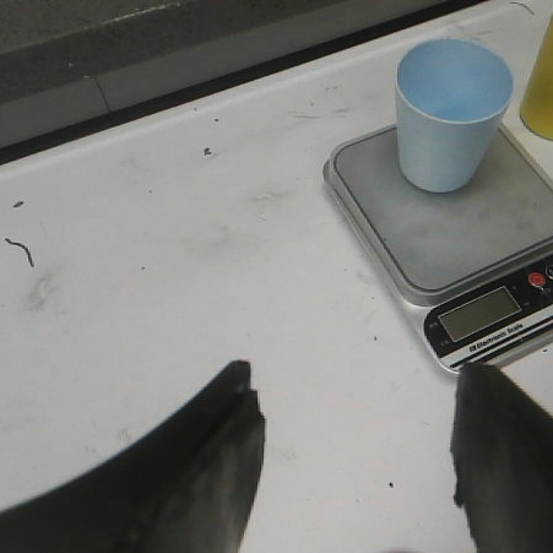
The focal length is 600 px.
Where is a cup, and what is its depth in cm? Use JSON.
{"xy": [455, 85], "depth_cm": 41.5}
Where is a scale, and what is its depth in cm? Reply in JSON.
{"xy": [491, 269], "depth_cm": 40.5}
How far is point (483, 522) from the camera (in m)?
0.104
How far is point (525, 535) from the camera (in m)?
0.087
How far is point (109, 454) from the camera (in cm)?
36.7
